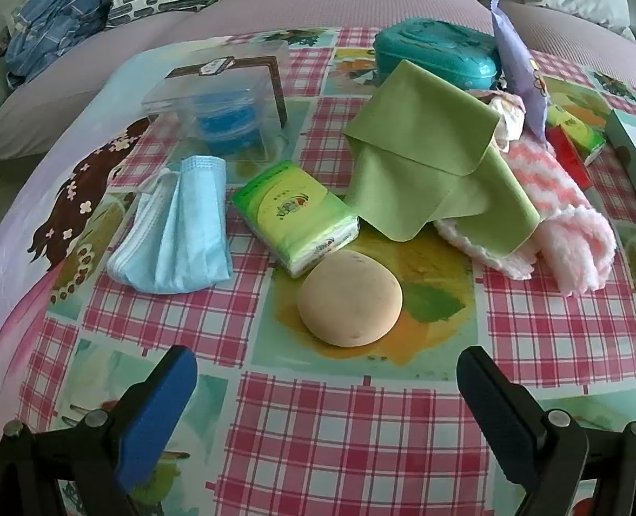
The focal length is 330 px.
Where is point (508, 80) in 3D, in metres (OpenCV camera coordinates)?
(0.115, -0.108, 0.156)

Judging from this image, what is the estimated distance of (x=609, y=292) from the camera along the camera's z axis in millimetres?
153

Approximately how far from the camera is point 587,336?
141mm

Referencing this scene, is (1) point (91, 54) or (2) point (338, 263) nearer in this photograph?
(2) point (338, 263)

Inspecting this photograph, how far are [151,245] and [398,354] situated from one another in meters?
0.150

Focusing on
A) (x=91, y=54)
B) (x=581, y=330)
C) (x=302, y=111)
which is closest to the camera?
(x=581, y=330)

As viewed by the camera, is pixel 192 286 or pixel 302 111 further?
pixel 302 111

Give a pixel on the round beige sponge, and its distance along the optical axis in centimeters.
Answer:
(351, 299), 15.5 centimeters

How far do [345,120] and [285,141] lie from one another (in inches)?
2.14

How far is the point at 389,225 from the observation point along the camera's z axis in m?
0.184

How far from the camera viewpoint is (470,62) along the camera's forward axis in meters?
0.150

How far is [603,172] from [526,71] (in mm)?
149

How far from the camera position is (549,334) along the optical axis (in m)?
0.146

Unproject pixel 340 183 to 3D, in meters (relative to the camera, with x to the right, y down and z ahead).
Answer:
(0.015, -0.050, 0.218)

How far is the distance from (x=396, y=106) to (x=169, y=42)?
22.44 inches

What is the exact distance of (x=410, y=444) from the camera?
0.127 metres

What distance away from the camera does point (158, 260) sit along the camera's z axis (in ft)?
0.552

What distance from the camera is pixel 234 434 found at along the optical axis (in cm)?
13.8
